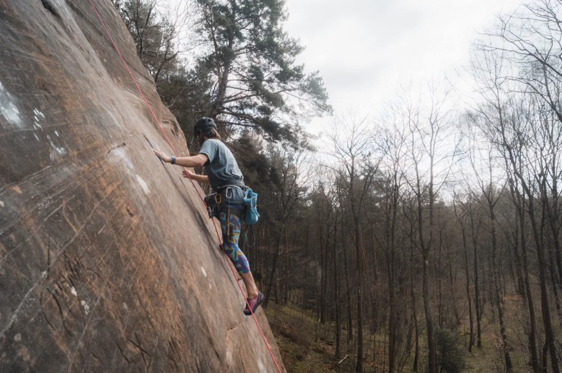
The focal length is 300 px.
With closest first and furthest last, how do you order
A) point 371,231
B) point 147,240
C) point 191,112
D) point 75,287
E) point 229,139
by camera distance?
point 75,287
point 147,240
point 191,112
point 229,139
point 371,231

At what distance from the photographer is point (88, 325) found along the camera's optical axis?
140 cm

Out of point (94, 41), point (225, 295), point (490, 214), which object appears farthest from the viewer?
point (490, 214)

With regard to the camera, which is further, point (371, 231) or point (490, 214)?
point (371, 231)

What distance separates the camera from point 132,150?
2488 millimetres

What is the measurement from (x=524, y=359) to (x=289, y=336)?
1227cm

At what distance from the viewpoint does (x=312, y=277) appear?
24.6m

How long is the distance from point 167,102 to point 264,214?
820 centimetres

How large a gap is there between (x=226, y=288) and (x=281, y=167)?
54.6ft

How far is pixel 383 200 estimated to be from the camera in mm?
22312

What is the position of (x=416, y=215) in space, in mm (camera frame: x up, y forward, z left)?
(-1201, 12211, -5523)

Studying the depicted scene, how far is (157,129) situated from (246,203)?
229 centimetres

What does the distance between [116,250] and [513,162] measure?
590 inches

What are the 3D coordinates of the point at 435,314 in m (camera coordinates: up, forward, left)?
(-7.62, 17.80, -9.18)

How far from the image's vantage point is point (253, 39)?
1354cm

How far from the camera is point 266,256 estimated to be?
76.8ft

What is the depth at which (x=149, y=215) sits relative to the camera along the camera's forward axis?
87.4 inches

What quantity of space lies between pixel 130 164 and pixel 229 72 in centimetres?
1232

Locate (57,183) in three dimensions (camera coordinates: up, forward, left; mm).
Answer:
(16, 1530, 1139)

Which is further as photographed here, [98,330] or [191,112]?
[191,112]

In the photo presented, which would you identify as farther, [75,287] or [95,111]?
[95,111]

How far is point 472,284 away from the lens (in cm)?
2597

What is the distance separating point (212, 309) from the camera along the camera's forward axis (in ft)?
8.51
